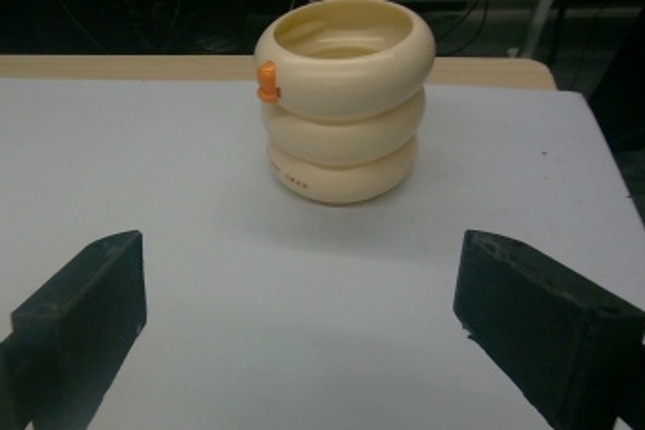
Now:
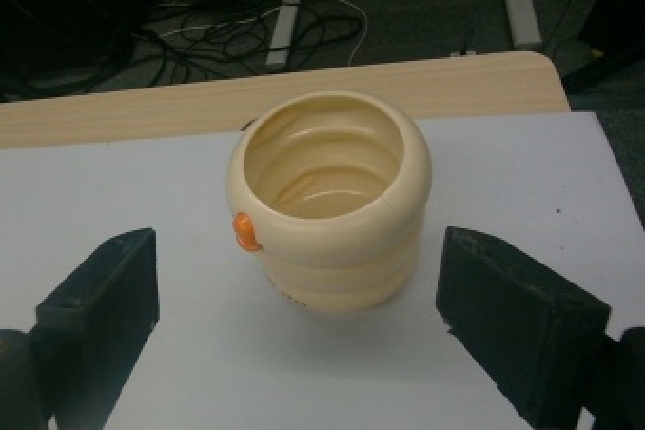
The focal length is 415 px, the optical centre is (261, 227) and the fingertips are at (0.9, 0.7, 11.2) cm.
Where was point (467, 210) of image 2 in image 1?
[461, 146]
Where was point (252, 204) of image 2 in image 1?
[277, 52]
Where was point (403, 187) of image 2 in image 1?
[408, 47]
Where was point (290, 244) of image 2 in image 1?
[305, 82]
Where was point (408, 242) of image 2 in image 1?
[408, 110]
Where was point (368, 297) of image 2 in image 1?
[367, 182]
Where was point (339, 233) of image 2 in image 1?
[350, 72]
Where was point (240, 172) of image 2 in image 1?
[270, 36]
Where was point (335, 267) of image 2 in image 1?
[343, 121]
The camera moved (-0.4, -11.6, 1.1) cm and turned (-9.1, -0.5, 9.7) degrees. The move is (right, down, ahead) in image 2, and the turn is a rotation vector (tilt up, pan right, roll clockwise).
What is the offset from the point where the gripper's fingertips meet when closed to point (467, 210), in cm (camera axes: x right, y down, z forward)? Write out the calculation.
Match in image 1: (461, 146)
Lens distortion: small
Without the rotation = (461, 146) rotated by (9.1, 0.5, -9.7) degrees = (453, 39)
Disparity in y = 39 - 210 = -171 px
Pixels from centre = 39 - 227 = -188 px
Depth = (focal length * move down - pixels from centre * move ahead) / disparity = (415 * (-11.6) - (-188) * 1.1) / (-171) = (-4814 - (-206.8)) / (-171) = -4607.2 / (-171) = 26.9 cm
Right of the camera = (x - centre x) * depth / focal length = (467 - 261) * 26.9 / 415 = 13.4 cm
Down from the camera = (y - centre y) * depth / focal length = (210 - 227) * 26.9 / 415 = -1.1 cm
Offset = (right, down, depth) - fingertips = (13.4, -1.1, 26.9) - (0.9, 0.7, 11.2) = (12.5, -1.8, 15.7) cm
Would the fingertips close on that exact spot? no
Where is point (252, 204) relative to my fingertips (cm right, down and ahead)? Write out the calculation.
Match in image 1: (277, 52)
Lens distortion: small
Without the rotation = (277, 52) rotated by (9.1, 0.5, -9.7) degrees = (244, -32)
Disparity in y = -32 - 204 = -236 px
Pixels from centre = -32 - 227 = -259 px
Depth = (focal length * move down - pixels from centre * move ahead) / disparity = (415 * (-11.6) - (-259) * 1.1) / (-236) = (-4814 - (-284.9)) / (-236) = -4529.1 / (-236) = 19.2 cm
Right of the camera = (x - centre x) * depth / focal length = (252 - 261) * 19.2 / 415 = -0.4 cm
Down from the camera = (y - centre y) * depth / focal length = (204 - 227) * 19.2 / 415 = -1.1 cm
Offset = (right, down, depth) - fingertips = (-0.4, -1.1, 19.2) - (0.9, 0.7, 11.2) = (-1.3, -1.8, 8.0) cm
Would the fingertips close on that exact spot? no
